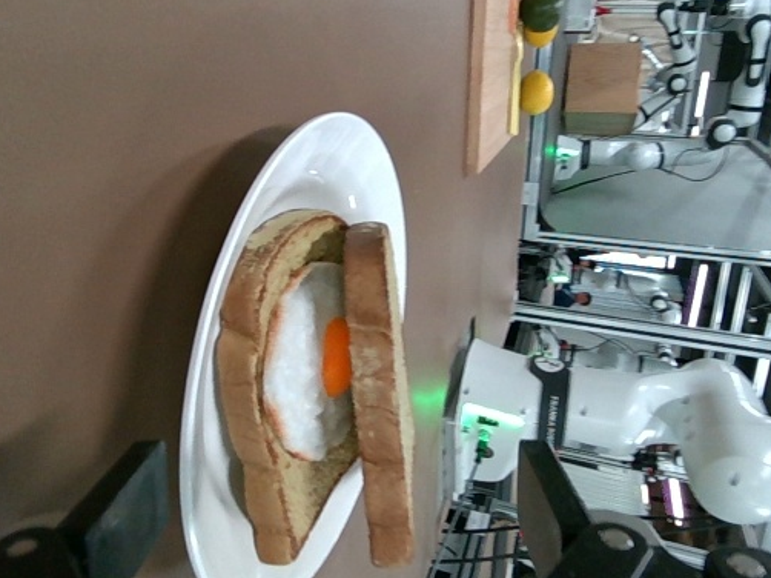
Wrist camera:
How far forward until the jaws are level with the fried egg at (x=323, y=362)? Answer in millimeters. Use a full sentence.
In the gripper's forward direction, the gap from the tips to the fried egg at (x=323, y=362) measures 95 mm.
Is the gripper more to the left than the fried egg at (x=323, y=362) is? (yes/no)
no
